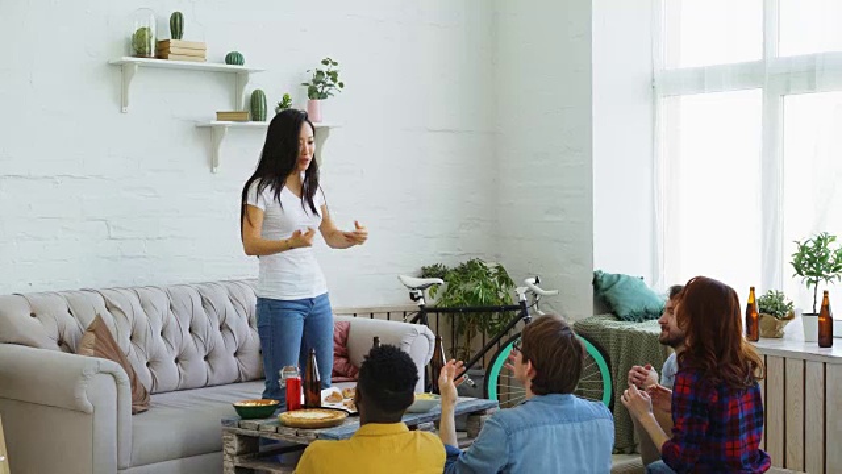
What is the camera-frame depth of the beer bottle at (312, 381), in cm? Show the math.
Opposite edges: (310, 348), (313, 408)
Actual size across the line of sight ~ 20.0 cm
Size in pixels = sqrt((313 - 310)**2 + (408 - 348)**2) = 60 px
Focal length ~ 1180 px
Distance = focal length * actual size / size in pixels = 1180 * 20.0 / 60 = 393.3 cm
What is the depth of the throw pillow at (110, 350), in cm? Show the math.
Opposite edges: (86, 327), (141, 413)
Actual size across the line of sight ~ 38.5 cm
Size in pixels = sqrt((141 - 86)**2 + (413 - 327)**2) = 102 px
Distance = focal length * actual size / size in pixels = 1180 * 38.5 / 102 = 445.4 cm
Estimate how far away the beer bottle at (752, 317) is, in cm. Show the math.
Opposite edges: (751, 286), (753, 341)
Actual size across the line of sight ~ 24.4 cm
Size in pixels = sqrt((753 - 751)**2 + (341 - 286)**2) = 55 px
Distance = focal length * actual size / size in pixels = 1180 * 24.4 / 55 = 523.5 cm
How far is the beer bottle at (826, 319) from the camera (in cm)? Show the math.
Opposite edges: (826, 289), (825, 348)
Actual size across the line of sight ~ 24.4 cm
Size in pixels = sqrt((826 - 825)**2 + (348 - 289)**2) = 59 px
Distance = focal length * actual size / size in pixels = 1180 * 24.4 / 59 = 488.0 cm
